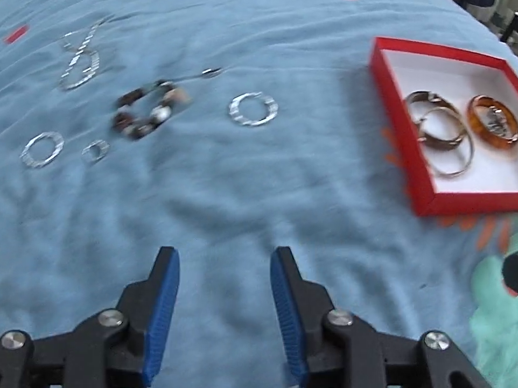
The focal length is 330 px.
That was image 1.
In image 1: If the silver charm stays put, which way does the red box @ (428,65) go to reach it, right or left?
left
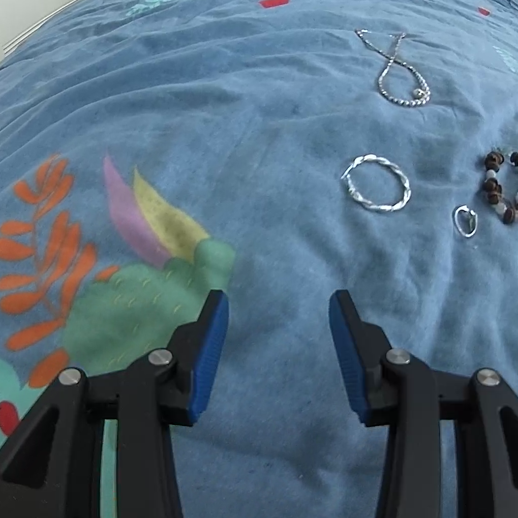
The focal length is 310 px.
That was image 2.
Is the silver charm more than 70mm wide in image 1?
no
